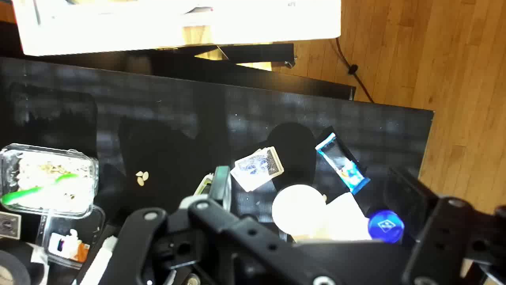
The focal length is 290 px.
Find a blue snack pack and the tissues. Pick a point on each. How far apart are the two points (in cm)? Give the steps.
Blue snack pack: at (342, 163), depth ≈ 65.0 cm
Tissues: at (101, 259), depth ≈ 64.2 cm
Offset across the image ≈ 57.8 cm
Depth offset = 65.0 − 64.2 = 0.8 cm
Distance = √(offset across the image² + depth offset²) = √(57.8² + 0.8²) = 57.8 cm
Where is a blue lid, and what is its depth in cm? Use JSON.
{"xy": [386, 226], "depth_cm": 67.2}
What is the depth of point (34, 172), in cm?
62.4
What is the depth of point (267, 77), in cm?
72.5
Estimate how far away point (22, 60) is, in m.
0.629
